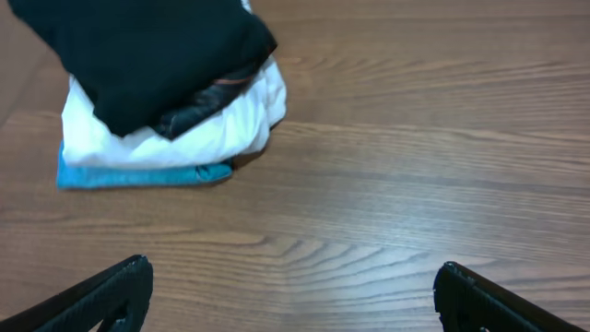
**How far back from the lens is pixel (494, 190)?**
Approx. 34.6 cm.

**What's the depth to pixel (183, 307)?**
Approx. 32.6 cm.

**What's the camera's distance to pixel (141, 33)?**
Approx. 33.1 cm.

